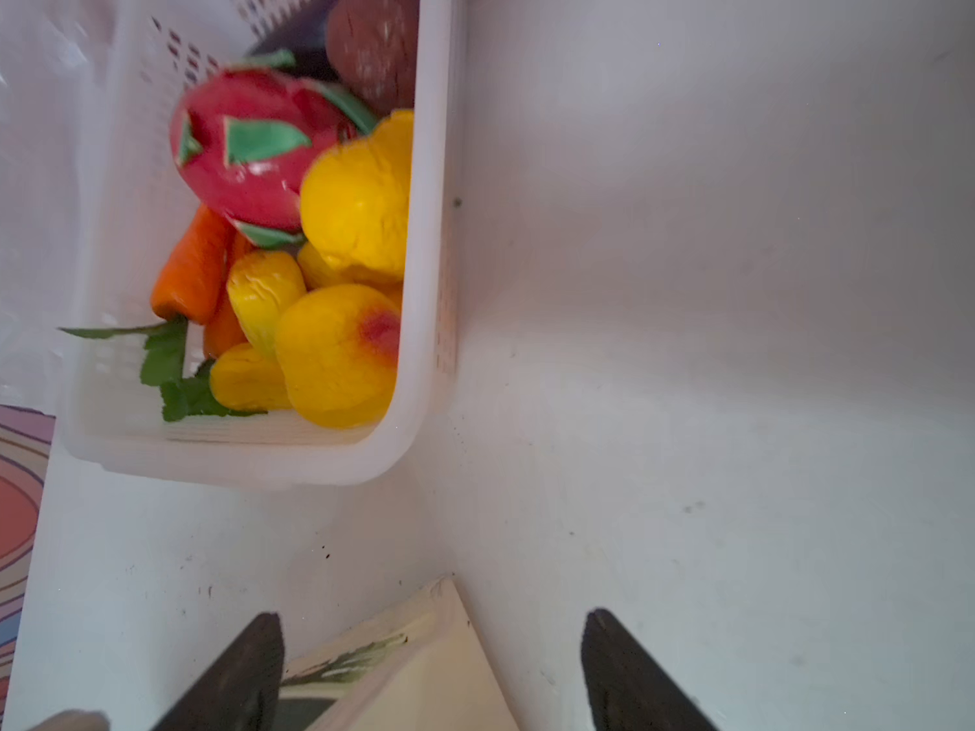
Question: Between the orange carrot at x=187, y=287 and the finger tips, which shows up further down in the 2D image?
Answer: The finger tips.

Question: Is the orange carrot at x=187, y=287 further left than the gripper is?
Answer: yes

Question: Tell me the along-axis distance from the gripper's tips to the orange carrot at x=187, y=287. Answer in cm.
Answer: Approximately 23 cm.

